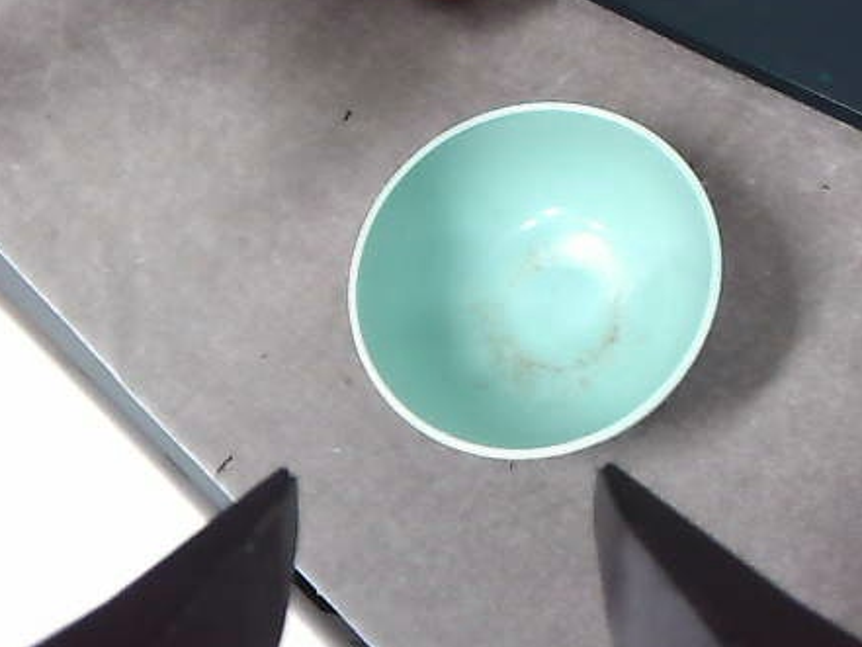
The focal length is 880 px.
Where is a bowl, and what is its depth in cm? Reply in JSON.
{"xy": [536, 276], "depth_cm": 33.0}
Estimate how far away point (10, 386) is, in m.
0.40
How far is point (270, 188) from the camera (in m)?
0.39
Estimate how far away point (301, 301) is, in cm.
36.4
